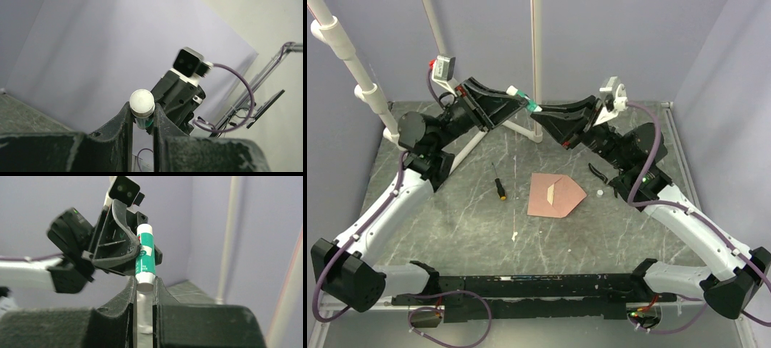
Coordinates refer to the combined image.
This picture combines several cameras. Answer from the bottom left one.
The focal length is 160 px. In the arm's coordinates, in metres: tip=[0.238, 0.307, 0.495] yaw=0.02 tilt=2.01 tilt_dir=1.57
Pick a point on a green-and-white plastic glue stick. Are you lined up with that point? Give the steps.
Green-and-white plastic glue stick: at (145, 257)
Going straight down, the gripper lands at: (148, 280)
Offset right in the image ~ -0.002 m
Offset up in the image ~ 0.010 m
Image right, in the arm's axes = (cos(yaw), sin(yaw)) = (cos(0.02), sin(0.02)) = (1.000, 0.020)
Image up, in the arm's axes = (-sin(yaw), cos(yaw)) = (-0.020, 1.000)
Move = offset right * image right + offset up * image up = -0.002 * (1.000, 0.020) + 0.010 * (-0.020, 1.000) = (-0.002, 0.010) m
Goal = tip + move = (0.238, 0.307) + (-0.002, 0.010) = (0.236, 0.317) m
Length of the move = sqrt((-0.002)**2 + 0.010**2) = 0.010 m
Lined up (within 0.02 m)? 0.010 < 0.02, so yes
